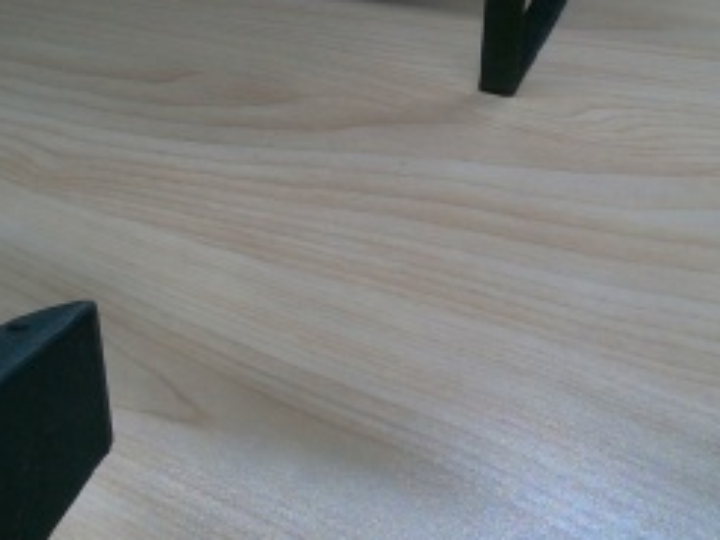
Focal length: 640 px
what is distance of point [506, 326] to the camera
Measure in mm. 147 mm
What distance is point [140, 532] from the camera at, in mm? 118 mm
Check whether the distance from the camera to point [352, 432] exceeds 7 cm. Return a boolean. true
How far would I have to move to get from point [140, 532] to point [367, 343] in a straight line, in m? 0.060 m
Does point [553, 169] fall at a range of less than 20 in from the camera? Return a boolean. true
